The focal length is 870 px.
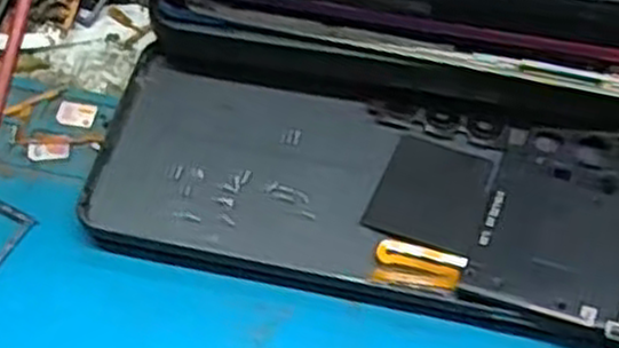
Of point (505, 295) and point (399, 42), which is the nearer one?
point (505, 295)

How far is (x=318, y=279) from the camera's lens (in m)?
0.243

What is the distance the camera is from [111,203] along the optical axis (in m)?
0.251

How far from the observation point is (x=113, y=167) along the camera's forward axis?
259mm

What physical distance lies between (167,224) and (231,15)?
6.7 cm

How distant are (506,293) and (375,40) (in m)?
0.081

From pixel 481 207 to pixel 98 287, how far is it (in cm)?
11.0

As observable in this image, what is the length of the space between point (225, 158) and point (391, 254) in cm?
5.8

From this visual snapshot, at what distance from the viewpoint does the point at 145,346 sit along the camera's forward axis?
235mm

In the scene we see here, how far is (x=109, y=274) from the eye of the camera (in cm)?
24.8

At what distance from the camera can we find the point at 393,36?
0.839 ft

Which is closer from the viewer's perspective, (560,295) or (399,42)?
(560,295)

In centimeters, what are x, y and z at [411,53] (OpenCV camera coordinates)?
(3.0, -3.6, 25.8)

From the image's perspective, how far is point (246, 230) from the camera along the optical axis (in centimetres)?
24.9

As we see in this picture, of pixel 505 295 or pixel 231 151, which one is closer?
pixel 505 295

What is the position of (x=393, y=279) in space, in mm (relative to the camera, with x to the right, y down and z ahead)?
(22, 28, 241)

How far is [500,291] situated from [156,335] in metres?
0.092

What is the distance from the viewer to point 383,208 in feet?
0.837

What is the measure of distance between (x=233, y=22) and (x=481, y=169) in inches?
3.41

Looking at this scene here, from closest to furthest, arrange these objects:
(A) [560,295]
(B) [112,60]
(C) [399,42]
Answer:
(A) [560,295] → (C) [399,42] → (B) [112,60]

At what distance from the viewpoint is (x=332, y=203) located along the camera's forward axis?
0.256m

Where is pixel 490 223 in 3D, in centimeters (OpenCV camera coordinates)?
(5.0, 1.4, 25.0)

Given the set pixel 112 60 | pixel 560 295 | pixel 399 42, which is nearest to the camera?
pixel 560 295
